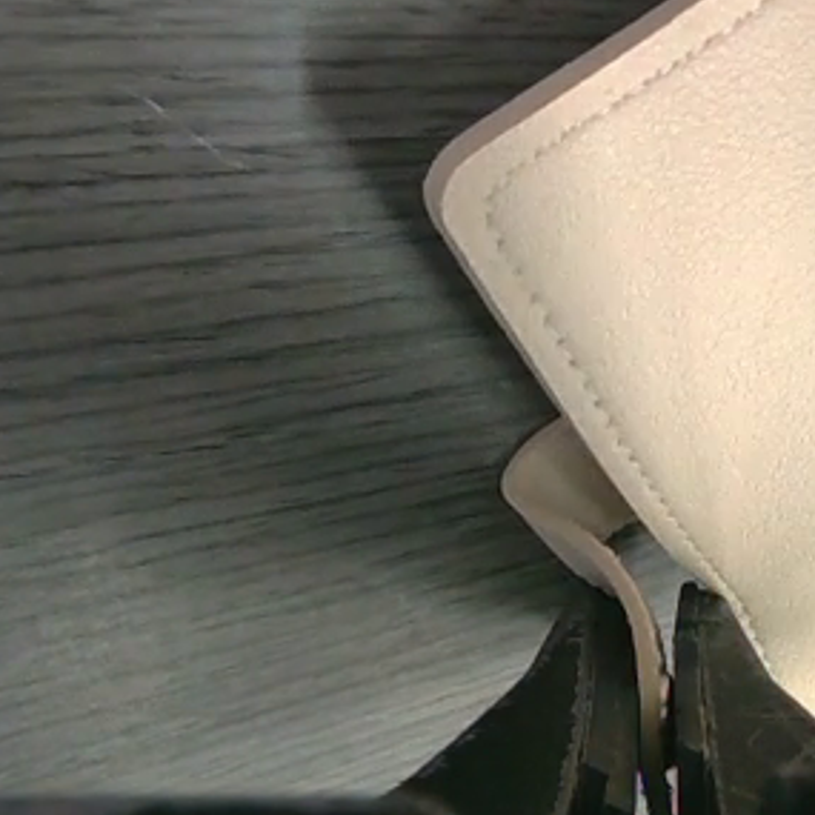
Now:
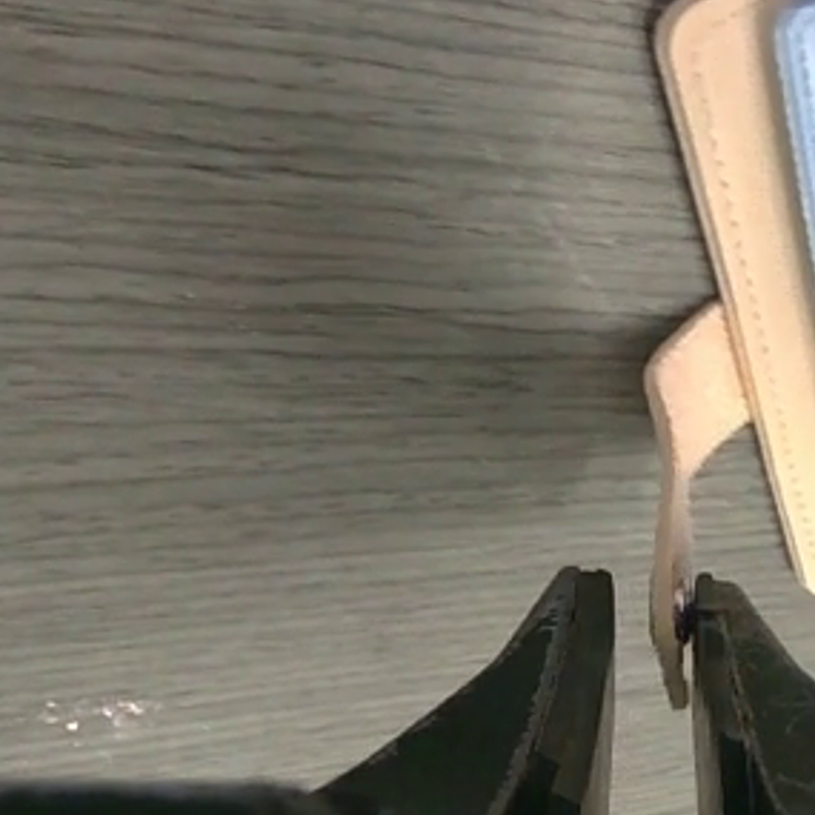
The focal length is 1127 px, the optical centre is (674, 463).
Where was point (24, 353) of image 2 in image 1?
out of view
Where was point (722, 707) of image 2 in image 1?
on the gripper
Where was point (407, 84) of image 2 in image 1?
out of view
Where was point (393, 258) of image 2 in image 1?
out of view
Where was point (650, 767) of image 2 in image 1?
out of view
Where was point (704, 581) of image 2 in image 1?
on the gripper
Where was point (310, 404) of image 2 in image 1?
out of view
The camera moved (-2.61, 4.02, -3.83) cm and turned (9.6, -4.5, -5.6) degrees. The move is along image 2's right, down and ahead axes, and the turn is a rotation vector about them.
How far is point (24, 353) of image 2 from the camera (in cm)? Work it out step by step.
Match in image 1: out of view, so can't triangulate
Estimated depth ~ 12.1 cm
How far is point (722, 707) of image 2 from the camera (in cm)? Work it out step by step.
Match in image 1: it moves with the camera, so can't triangulate
Estimated depth ~ 9.7 cm
